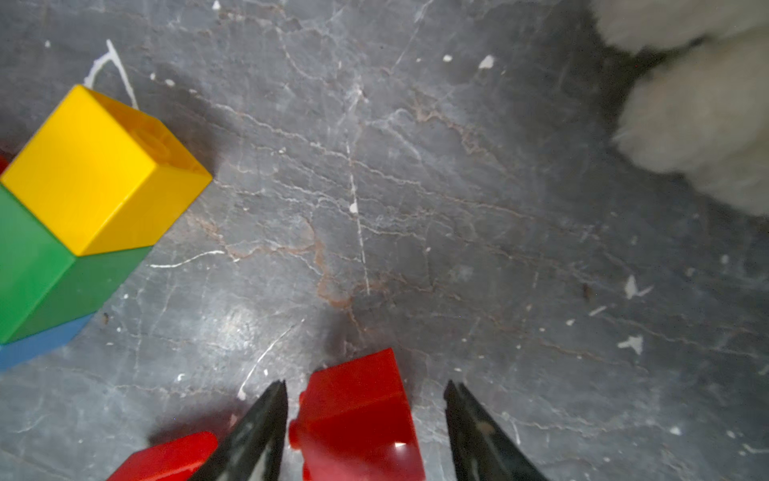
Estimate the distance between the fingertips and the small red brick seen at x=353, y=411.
~0.008 metres.
